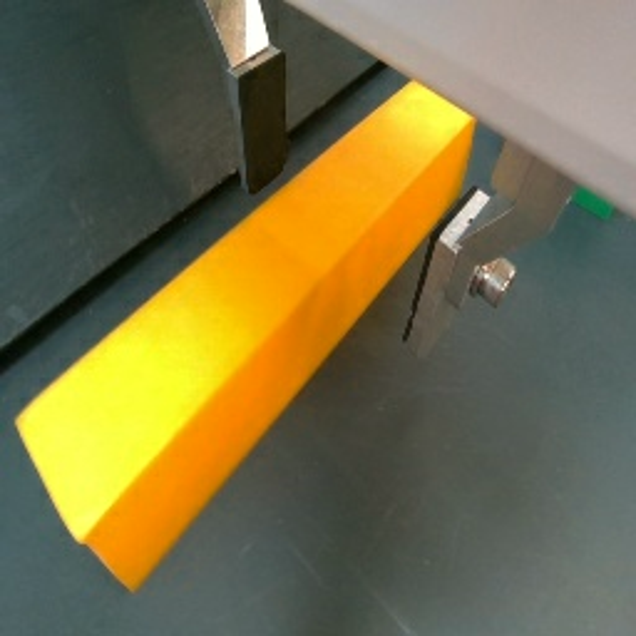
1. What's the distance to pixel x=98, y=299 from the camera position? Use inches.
The distance from the camera to pixel x=98, y=299 is 7.0 in.
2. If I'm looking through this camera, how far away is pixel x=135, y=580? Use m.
From the lens, pixel x=135, y=580 is about 0.115 m away.
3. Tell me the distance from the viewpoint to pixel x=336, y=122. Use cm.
Looking through the camera, pixel x=336, y=122 is about 25.0 cm away.
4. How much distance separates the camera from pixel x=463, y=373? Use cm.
The distance from the camera to pixel x=463, y=373 is 15.4 cm.
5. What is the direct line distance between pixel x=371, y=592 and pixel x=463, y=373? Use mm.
The distance from pixel x=371, y=592 to pixel x=463, y=373 is 73 mm.
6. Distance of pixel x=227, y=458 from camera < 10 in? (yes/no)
Yes.
